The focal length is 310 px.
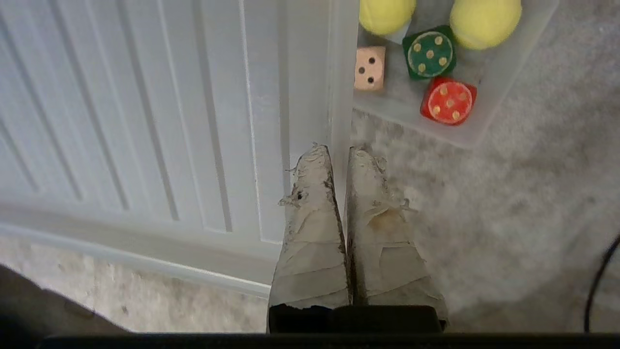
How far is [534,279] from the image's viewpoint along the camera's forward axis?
45.6cm

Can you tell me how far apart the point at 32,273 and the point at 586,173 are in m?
1.182

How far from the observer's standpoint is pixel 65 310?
2.723ft

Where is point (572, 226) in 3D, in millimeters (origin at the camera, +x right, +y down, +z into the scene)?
(349, 68, 414)

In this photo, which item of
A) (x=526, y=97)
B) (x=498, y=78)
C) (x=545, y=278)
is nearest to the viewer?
(x=498, y=78)

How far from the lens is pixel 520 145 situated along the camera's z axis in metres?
0.395

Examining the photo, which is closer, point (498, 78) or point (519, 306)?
point (498, 78)

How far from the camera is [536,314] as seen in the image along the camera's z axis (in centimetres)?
47.6

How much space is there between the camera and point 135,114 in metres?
0.229

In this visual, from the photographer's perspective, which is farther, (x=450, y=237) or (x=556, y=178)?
(x=450, y=237)

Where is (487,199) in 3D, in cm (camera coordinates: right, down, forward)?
(24.3, 3.3, 43.1)

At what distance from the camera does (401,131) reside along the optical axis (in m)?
0.426

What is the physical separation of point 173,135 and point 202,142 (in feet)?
0.079

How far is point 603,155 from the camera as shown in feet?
1.228

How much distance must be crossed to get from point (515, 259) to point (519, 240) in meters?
0.032

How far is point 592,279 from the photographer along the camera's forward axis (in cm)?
43.3

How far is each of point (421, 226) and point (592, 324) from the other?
0.941 ft

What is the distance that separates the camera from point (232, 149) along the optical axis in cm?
22.8

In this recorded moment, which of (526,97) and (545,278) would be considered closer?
(526,97)

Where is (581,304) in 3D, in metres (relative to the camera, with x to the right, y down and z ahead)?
(0.393, 0.188, 0.451)

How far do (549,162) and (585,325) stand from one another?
270mm

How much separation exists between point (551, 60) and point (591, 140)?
0.111 metres

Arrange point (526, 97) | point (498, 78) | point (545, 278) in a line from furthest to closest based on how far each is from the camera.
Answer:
point (545, 278) → point (526, 97) → point (498, 78)
